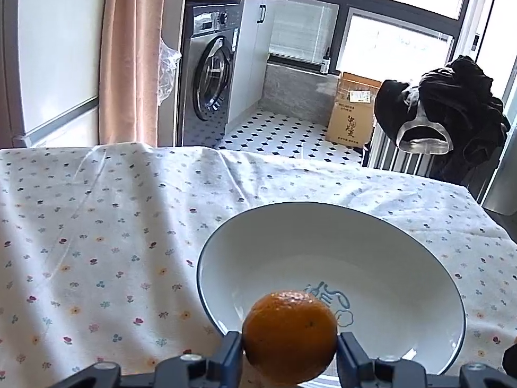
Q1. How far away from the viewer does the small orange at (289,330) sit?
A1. The depth is 13.6 cm.

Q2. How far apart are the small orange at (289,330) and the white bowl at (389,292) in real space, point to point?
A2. 21.9 cm

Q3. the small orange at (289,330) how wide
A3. 3.3 cm, roughly.

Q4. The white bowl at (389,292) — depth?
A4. Close to 33.7 cm.

